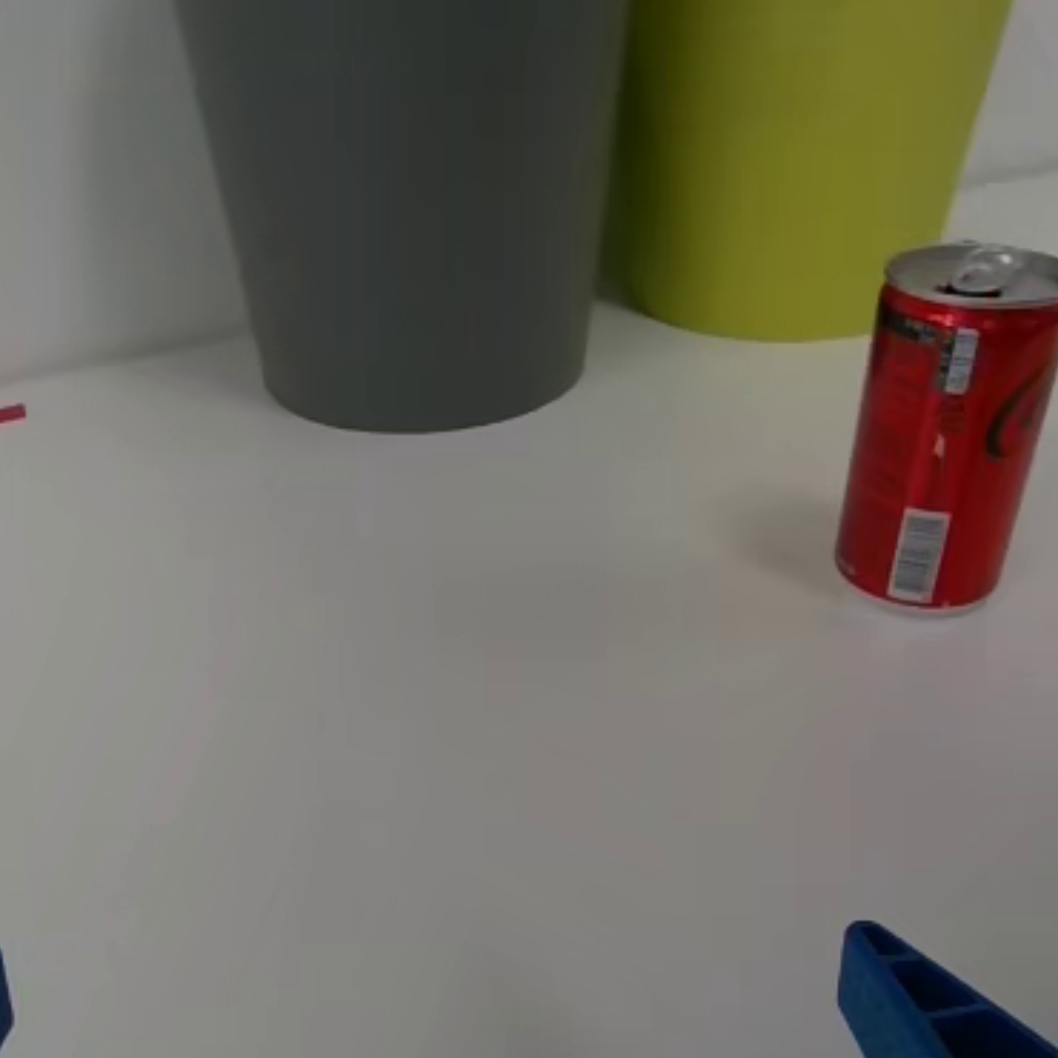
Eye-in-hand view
Prompt: Does the small red can measure less than 3 inches from side to side?
Response: Yes

Prompt: Can you estimate how long the small red can is, in inches?
Response: 4.3 inches

Prompt: For my depth test, please say which of the light green bin at pixel (839, 27) and the small red can is the farther object.
Response: The light green bin

